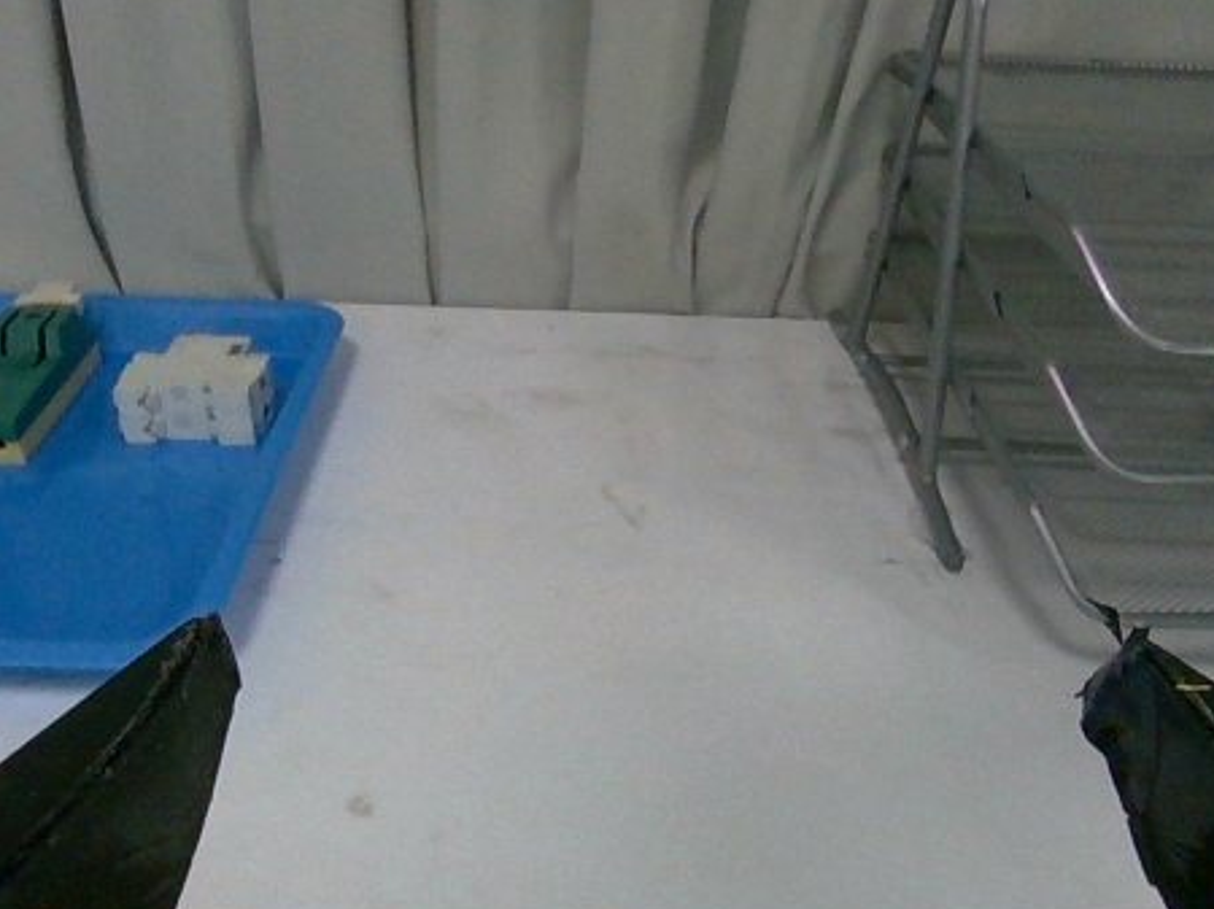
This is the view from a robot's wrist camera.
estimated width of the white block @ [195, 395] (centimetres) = 8.4
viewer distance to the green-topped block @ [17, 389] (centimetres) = 58.5
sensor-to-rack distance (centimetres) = 52.7
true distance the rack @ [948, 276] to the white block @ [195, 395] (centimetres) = 39.6
